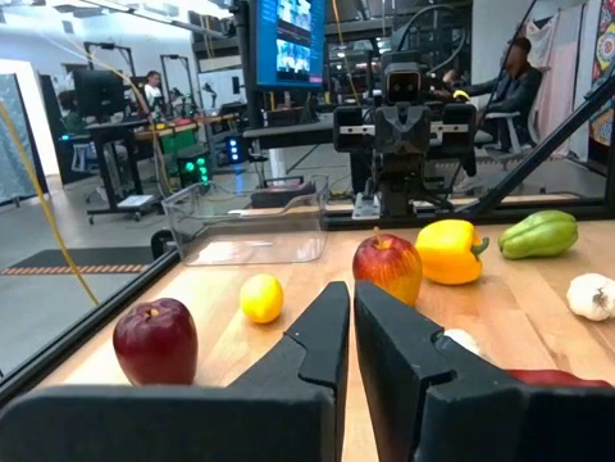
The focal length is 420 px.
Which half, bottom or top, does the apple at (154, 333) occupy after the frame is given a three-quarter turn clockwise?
bottom
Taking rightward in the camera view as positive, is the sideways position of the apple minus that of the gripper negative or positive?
negative
